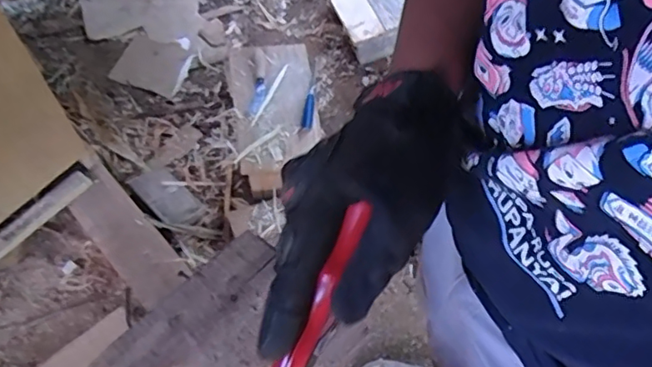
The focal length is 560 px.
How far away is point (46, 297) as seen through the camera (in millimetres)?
1224

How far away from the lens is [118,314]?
1.167 meters

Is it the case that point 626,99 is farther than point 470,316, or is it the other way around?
point 470,316

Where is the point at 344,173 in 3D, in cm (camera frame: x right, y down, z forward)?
(1.0, -0.6, 31.1)

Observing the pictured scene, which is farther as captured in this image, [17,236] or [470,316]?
[17,236]

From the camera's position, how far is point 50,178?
4.125 feet

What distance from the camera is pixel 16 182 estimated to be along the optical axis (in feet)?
3.857

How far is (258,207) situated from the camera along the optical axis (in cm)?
126.9

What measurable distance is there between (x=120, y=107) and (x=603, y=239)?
139.5 centimetres

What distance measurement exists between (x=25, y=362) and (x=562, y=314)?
1158 mm

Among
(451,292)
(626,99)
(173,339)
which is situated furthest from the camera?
(451,292)

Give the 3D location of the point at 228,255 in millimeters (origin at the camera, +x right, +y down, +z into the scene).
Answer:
(-94, 70, 542)

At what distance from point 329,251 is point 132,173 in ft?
3.763

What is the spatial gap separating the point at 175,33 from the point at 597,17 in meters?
1.487

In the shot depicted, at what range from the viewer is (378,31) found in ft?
4.810

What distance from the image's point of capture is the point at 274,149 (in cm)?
124.9

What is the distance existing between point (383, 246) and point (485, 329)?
0.267 m

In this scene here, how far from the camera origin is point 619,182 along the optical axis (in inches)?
9.06

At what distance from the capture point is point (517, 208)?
1.106ft

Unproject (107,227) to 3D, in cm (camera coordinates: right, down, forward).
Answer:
(-48.2, 9.6, 123.7)

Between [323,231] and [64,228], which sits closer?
[323,231]

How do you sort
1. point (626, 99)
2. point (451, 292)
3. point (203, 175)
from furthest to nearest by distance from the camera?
point (203, 175) > point (451, 292) > point (626, 99)

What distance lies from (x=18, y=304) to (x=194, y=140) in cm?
53.9
